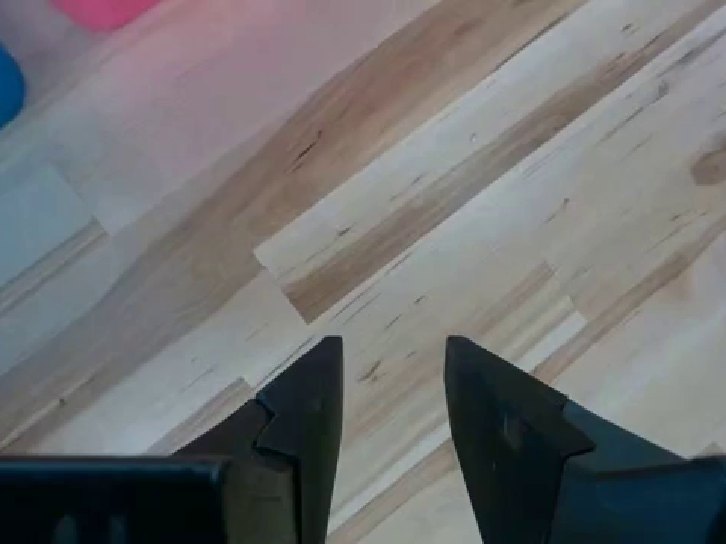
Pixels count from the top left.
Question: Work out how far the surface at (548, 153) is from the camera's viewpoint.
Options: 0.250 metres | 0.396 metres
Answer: 0.250 metres

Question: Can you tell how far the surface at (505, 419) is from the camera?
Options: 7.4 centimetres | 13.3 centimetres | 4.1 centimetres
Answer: 7.4 centimetres

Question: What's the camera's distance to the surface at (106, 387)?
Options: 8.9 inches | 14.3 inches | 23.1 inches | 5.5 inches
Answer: 8.9 inches

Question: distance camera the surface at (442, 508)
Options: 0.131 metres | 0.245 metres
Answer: 0.245 metres

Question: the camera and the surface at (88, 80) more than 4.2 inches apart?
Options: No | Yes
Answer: Yes

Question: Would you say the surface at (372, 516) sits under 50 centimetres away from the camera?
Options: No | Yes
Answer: Yes

